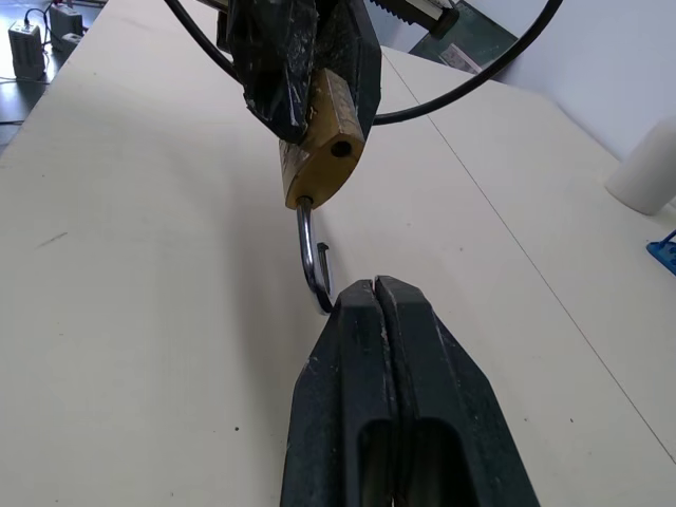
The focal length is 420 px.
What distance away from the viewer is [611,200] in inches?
21.93

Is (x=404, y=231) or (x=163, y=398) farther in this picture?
(x=404, y=231)

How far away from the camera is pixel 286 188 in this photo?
10.5 centimetres

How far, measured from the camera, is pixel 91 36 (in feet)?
1.241

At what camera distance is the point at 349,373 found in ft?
0.211

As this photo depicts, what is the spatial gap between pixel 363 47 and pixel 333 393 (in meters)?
0.090

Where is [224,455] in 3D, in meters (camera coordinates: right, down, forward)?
(-0.046, 0.084, 0.167)

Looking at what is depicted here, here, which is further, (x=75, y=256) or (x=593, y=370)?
(x=593, y=370)

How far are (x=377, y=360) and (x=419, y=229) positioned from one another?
0.906 ft

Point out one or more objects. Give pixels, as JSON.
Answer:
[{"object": "shackle", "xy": [312, 259]}]

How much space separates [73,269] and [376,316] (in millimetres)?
189

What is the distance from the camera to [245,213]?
0.899ft

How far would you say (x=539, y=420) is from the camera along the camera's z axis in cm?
24.0

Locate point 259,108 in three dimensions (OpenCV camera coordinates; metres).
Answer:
(-0.019, -0.036, 0.103)

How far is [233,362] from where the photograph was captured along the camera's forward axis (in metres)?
0.197

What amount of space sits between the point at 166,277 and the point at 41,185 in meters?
0.098

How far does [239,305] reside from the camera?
0.221 meters

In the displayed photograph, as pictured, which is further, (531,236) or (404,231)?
(531,236)
